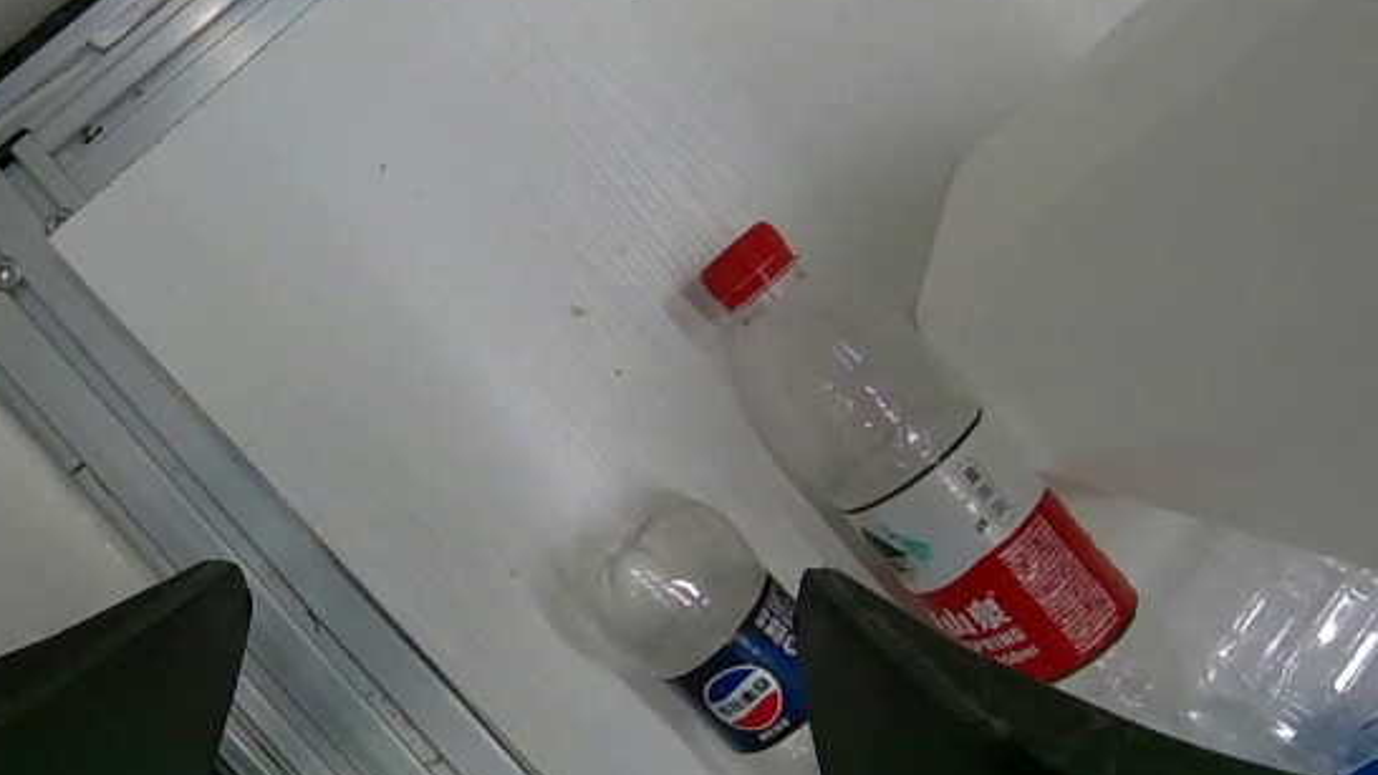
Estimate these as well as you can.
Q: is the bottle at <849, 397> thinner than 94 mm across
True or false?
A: True.
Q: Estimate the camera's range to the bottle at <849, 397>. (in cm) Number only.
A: 35.0
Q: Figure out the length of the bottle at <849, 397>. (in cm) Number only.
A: 18.9
